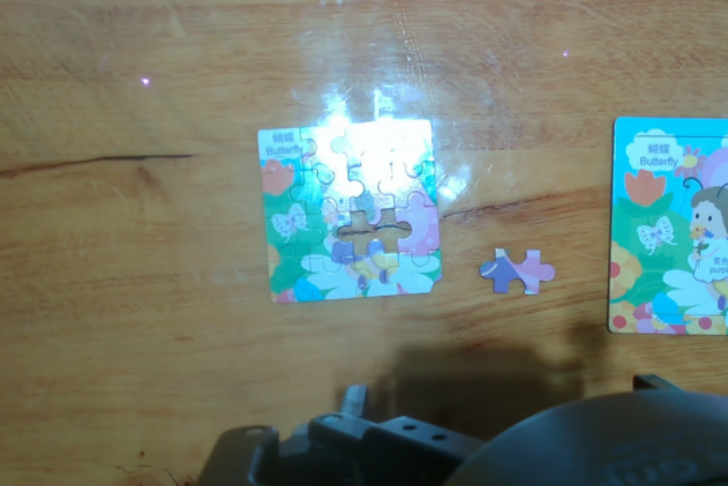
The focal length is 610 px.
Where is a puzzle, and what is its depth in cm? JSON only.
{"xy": [353, 168], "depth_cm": 42.4}
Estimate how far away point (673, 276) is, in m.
0.423
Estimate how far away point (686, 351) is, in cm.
42.7
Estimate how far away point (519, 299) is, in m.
0.427
